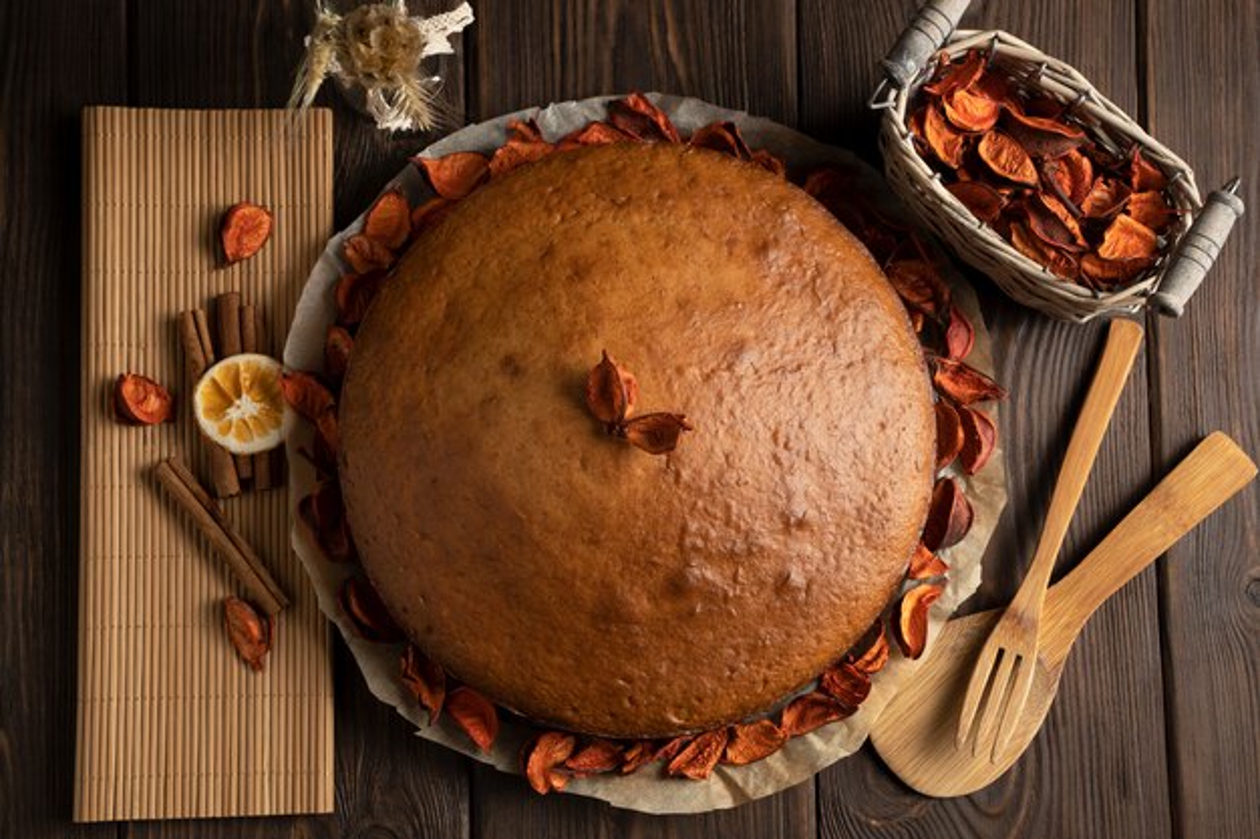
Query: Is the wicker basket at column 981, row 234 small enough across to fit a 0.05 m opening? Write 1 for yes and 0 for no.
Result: 0
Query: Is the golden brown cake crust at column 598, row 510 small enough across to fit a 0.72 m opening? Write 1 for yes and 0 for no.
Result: 1
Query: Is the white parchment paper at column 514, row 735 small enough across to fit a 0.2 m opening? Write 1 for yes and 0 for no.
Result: 0
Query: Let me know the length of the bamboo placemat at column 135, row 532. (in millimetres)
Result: I'd put the bamboo placemat at column 135, row 532 at 388 mm.
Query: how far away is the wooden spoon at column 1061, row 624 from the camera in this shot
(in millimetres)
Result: I'd estimate 1100 mm.
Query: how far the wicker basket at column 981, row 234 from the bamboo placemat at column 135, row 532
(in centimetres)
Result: ~48.7 cm
